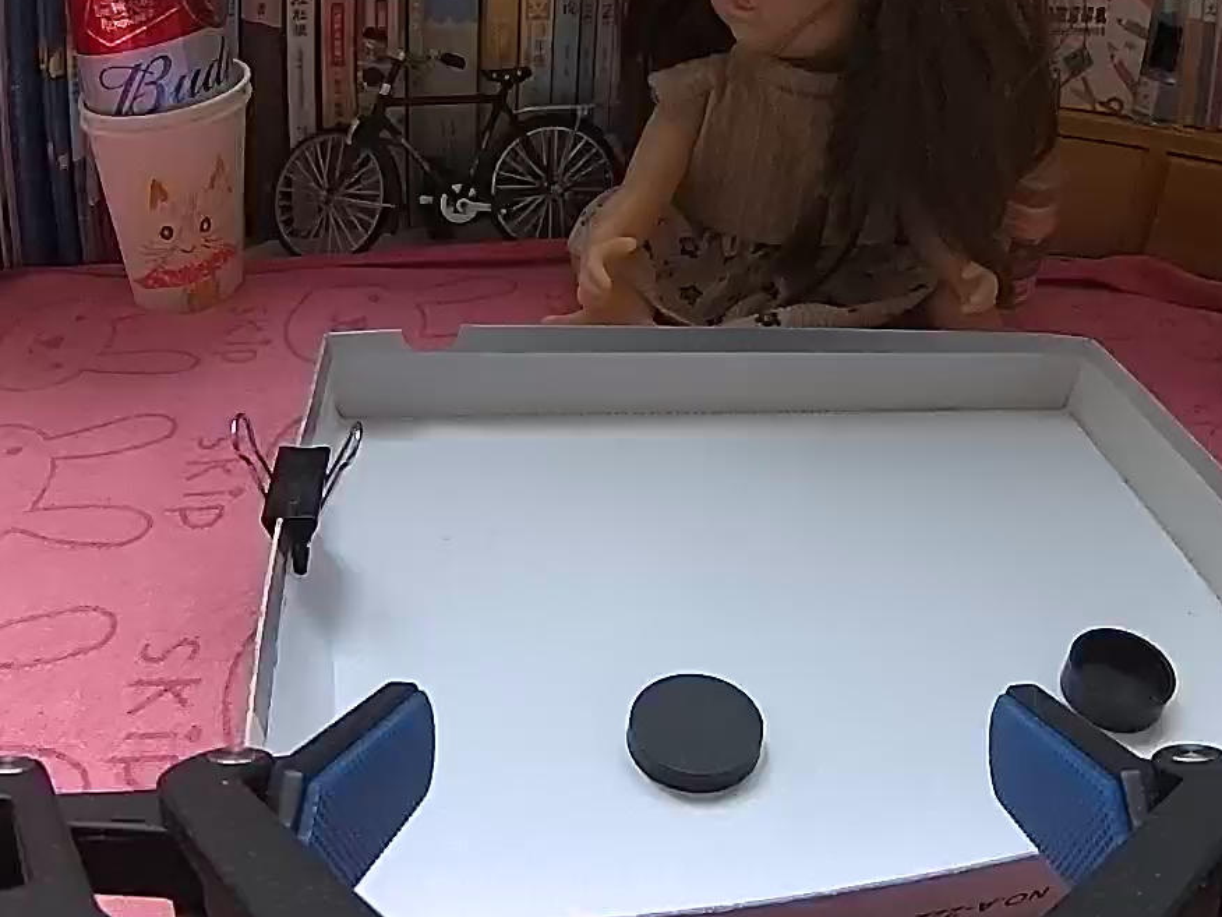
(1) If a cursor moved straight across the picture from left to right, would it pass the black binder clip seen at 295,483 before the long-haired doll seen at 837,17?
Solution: Yes.
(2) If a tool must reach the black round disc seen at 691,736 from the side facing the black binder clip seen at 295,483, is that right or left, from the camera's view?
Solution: Left.
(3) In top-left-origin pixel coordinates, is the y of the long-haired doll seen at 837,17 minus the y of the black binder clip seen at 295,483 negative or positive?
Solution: Negative.
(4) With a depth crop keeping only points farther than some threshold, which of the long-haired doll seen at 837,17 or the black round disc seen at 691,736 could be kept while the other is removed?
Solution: The long-haired doll.
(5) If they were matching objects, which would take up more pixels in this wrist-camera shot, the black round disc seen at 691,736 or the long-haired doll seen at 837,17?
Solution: The black round disc.
